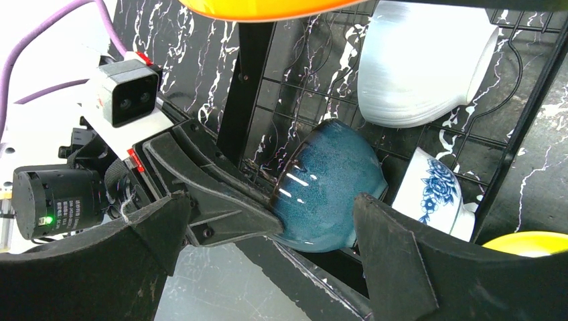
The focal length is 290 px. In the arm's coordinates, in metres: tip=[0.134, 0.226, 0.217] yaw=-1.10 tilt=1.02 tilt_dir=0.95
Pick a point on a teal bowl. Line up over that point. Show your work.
Teal bowl: at (332, 170)
Where the gripper would land: (333, 186)
Error right in the image ≈ -0.002 m
Error up in the image ≈ 0.011 m
Image right, in the arm's axes = (cos(yaw), sin(yaw)) = (cos(-1.10), sin(-1.10)) = (0.454, -0.891)
Image up, in the arm's axes = (-sin(yaw), cos(yaw)) = (0.891, 0.454)
Move = error right × image right + error up × image up = -0.002 × (0.454, -0.891) + 0.011 × (0.891, 0.454) = (0.009, 0.007) m
Target = tip + move = (0.134, 0.226) + (0.009, 0.007) = (0.143, 0.233) m
Length of the move = √(0.009² + 0.007²) = 0.011 m
Lined up to begin with (within 0.02 m)? 0.011 < 0.02, so yes
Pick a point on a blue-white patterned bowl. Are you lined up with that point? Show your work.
Blue-white patterned bowl: at (429, 202)
Where the gripper would land: (333, 186)
Error right in the image ≈ 0.058 m
Error up in the image ≈ -0.010 m
Image right, in the arm's axes = (cos(yaw), sin(yaw)) = (cos(-1.10), sin(-1.10)) = (0.454, -0.891)
Image up, in the arm's axes = (-sin(yaw), cos(yaw)) = (0.891, 0.454)
Move = error right × image right + error up × image up = 0.058 × (0.454, -0.891) + (-0.010) × (0.891, 0.454) = (0.017, -0.056) m
Target = tip + move = (0.134, 0.226) + (0.017, -0.056) = (0.151, 0.170) m
Length of the move = √(0.017² + (-0.056)²) = 0.059 m
Lined up (within 0.02 m)? 0.059 ≥ 0.02, so no
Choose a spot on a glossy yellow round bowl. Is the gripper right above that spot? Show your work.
Glossy yellow round bowl: at (533, 244)
Where the gripper would land: (333, 186)
Error right in the image ≈ 0.117 m
Error up in the image ≈ -0.044 m
Image right, in the arm's axes = (cos(yaw), sin(yaw)) = (cos(-1.10), sin(-1.10)) = (0.454, -0.891)
Image up, in the arm's axes = (-sin(yaw), cos(yaw)) = (0.891, 0.454)
Move = error right × image right + error up × image up = 0.117 × (0.454, -0.891) + (-0.044) × (0.891, 0.454) = (0.014, -0.124) m
Target = tip + move = (0.134, 0.226) + (0.014, -0.124) = (0.148, 0.102) m
Length of the move = √(0.014² + (-0.124)²) = 0.125 m
Lined up (within 0.02 m)? 0.125 ≥ 0.02, so no
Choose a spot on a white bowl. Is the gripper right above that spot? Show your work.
White bowl: at (431, 41)
Where the gripper would land: (333, 186)
Error right in the image ≈ 0.061 m
Error up in the image ≈ 0.092 m
Image right, in the arm's axes = (cos(yaw), sin(yaw)) = (cos(-1.10), sin(-1.10)) = (0.454, -0.891)
Image up, in the arm's axes = (-sin(yaw), cos(yaw)) = (0.891, 0.454)
Move = error right × image right + error up × image up = 0.061 × (0.454, -0.891) + 0.092 × (0.891, 0.454) = (0.110, -0.013) m
Target = tip + move = (0.134, 0.226) + (0.110, -0.013) = (0.244, 0.213) m
Length of the move = √(0.110² + (-0.013)²) = 0.111 m
Lined up (within 0.02 m)? 0.111 ≥ 0.02, so no
